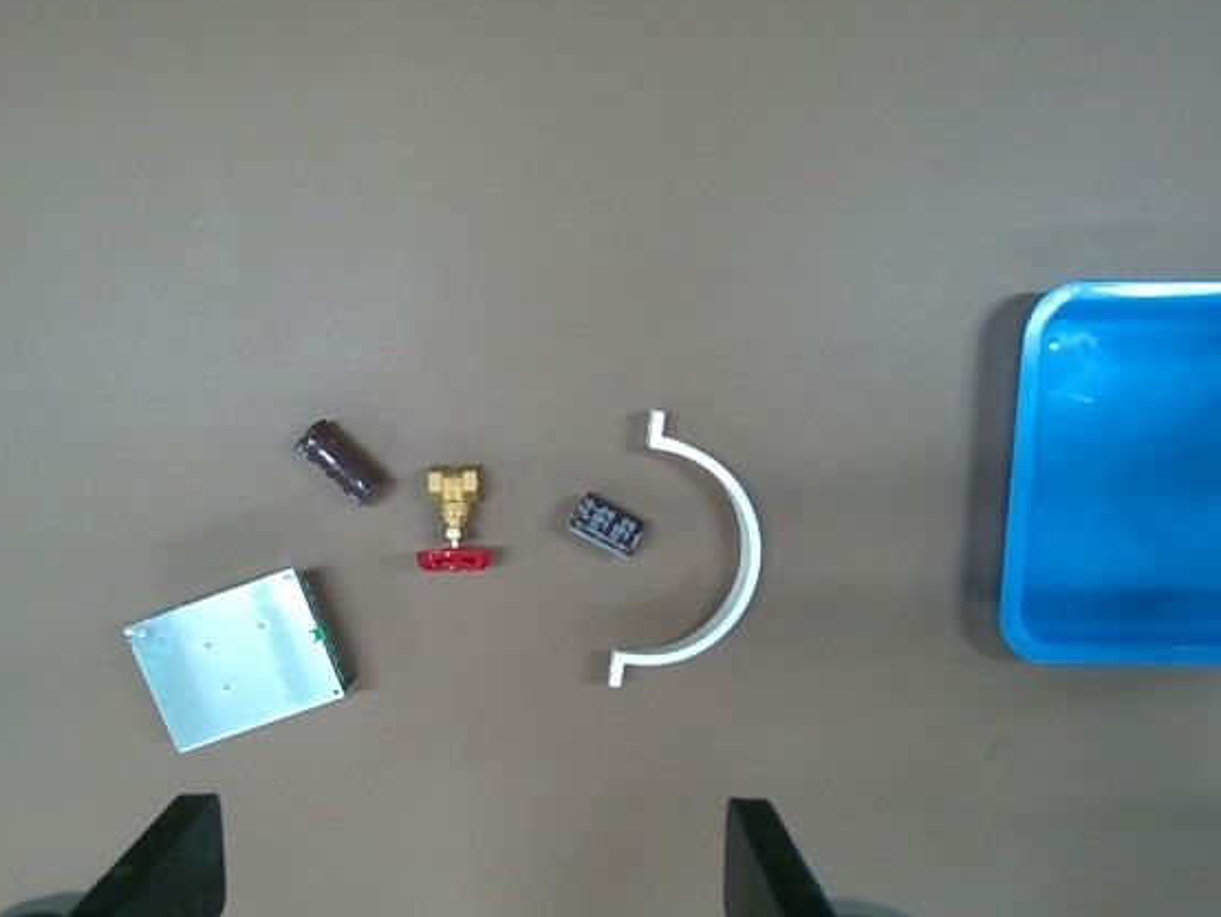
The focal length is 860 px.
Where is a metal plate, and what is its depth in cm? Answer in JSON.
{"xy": [243, 657], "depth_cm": 59.6}
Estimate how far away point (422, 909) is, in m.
0.66
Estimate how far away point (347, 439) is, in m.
0.61
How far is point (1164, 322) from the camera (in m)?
0.59
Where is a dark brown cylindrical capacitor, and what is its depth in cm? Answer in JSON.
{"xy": [322, 446], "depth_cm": 58.8}
